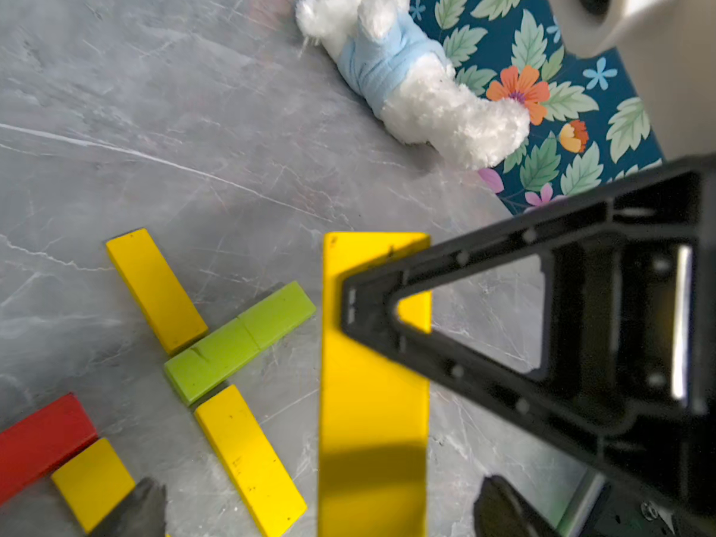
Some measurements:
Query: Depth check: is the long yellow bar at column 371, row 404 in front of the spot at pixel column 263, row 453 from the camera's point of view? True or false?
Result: true
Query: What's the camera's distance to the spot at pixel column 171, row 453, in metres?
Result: It's 0.247 metres away.
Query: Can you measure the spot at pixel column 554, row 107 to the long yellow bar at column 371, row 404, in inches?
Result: ~21.7 inches
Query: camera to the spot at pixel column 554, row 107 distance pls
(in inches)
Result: 21.3 inches.
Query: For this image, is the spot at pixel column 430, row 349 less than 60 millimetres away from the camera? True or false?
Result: false
